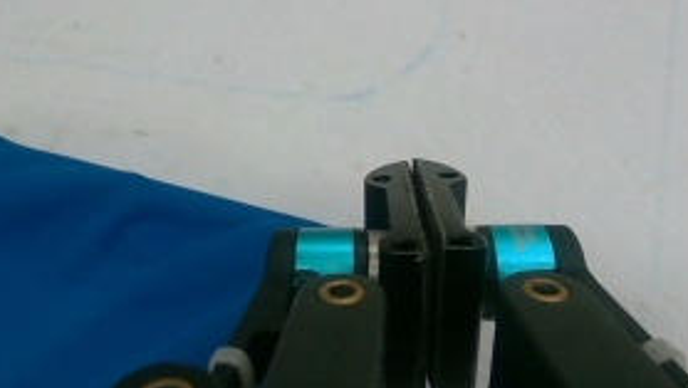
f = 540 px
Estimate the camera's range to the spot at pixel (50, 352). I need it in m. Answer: approx. 0.138 metres
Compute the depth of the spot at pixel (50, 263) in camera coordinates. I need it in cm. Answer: approx. 15.0 centimetres
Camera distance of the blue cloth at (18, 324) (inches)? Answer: approx. 5.7 inches
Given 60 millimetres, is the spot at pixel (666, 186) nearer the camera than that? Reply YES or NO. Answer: NO
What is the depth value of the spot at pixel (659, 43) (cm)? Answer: approx. 16.3 centimetres
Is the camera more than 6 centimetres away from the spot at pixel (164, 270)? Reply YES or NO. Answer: YES
